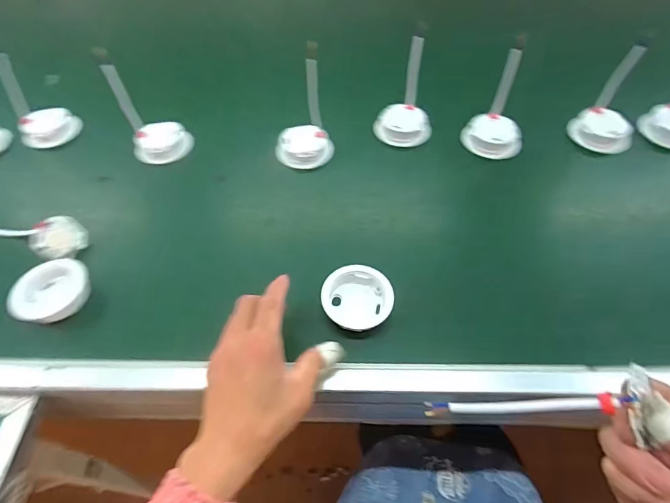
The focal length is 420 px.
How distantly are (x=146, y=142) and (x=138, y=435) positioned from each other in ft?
1.543

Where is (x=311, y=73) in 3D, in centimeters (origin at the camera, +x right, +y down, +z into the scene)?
(-2.8, -21.6, 51.0)

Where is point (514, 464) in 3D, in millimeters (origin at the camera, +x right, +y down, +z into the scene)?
(262, 311, 612)

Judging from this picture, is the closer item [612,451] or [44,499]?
[612,451]

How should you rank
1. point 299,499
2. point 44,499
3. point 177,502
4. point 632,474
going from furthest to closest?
1. point 299,499
2. point 44,499
3. point 177,502
4. point 632,474

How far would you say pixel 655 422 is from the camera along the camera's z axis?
0.812 feet

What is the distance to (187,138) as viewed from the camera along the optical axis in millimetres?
598

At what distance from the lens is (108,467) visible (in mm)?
573

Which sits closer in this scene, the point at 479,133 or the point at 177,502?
the point at 177,502

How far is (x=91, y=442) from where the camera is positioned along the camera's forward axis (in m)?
0.655

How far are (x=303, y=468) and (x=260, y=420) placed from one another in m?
0.794

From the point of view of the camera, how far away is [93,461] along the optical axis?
0.545 metres

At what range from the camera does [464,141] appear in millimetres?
583

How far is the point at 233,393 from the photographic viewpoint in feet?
1.036

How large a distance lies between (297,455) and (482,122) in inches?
33.27

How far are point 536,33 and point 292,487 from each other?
3.312ft

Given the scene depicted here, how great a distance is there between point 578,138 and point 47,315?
0.681 metres

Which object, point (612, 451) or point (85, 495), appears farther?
point (85, 495)

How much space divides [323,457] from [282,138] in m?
0.780

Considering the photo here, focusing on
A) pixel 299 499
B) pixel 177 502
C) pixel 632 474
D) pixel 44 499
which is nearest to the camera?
pixel 632 474

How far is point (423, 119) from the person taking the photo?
59.3 centimetres

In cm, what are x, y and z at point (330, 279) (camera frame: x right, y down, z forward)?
(-0.5, 2.9, 43.9)

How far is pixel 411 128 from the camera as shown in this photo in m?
0.583
